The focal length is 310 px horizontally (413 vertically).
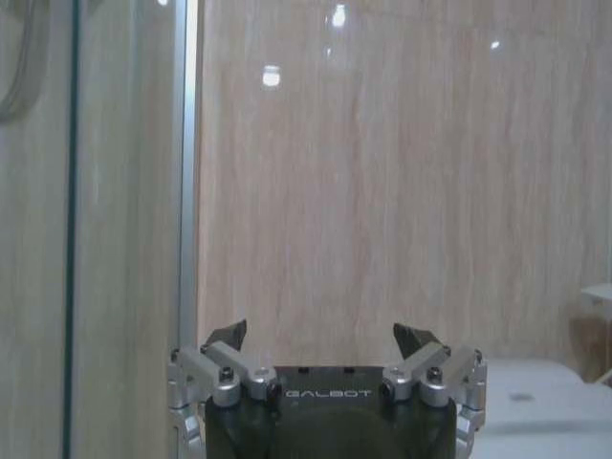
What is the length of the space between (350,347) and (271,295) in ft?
0.686

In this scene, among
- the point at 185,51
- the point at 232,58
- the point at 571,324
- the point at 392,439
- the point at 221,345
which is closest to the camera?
the point at 392,439

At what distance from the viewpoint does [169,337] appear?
636 mm

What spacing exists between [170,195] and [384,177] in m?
0.481

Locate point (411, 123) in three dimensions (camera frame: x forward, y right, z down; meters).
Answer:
(0.755, 0.247, -0.206)

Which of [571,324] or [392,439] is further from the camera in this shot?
[571,324]

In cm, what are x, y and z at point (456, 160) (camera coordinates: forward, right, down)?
(76.7, 36.3, -14.2)

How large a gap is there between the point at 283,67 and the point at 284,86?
0.036 m

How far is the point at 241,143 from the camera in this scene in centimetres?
71.7

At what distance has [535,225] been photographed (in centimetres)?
79.4

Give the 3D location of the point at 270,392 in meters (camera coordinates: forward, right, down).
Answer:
(0.130, -0.017, 0.049)

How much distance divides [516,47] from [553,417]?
2.248 ft

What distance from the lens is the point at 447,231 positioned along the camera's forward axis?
2.507 feet

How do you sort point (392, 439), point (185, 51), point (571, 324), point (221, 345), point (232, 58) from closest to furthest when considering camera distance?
point (392, 439) → point (221, 345) → point (185, 51) → point (232, 58) → point (571, 324)

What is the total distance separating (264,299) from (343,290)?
0.609 feet

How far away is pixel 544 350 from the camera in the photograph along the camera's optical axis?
798 millimetres

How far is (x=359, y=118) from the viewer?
0.743 meters

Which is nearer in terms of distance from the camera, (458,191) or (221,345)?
(221,345)

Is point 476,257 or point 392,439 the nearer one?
point 392,439

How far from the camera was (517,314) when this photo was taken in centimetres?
78.9

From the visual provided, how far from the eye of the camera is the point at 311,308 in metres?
0.722

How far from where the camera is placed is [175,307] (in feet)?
2.121

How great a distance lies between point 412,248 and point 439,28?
0.428 m
